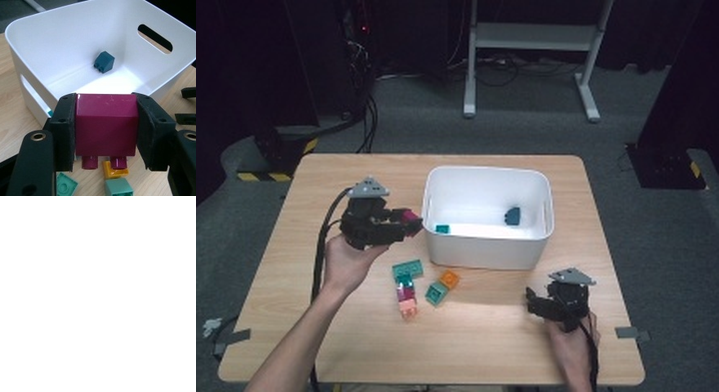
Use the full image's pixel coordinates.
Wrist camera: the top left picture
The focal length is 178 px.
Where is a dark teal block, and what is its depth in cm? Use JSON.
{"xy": [103, 61], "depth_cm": 38.6}
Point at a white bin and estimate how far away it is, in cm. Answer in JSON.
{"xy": [48, 49], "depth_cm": 29.7}
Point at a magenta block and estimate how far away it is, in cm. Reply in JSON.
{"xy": [107, 124], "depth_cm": 9.0}
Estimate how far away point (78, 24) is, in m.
0.31
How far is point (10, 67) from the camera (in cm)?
37.2
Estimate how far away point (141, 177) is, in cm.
28.1
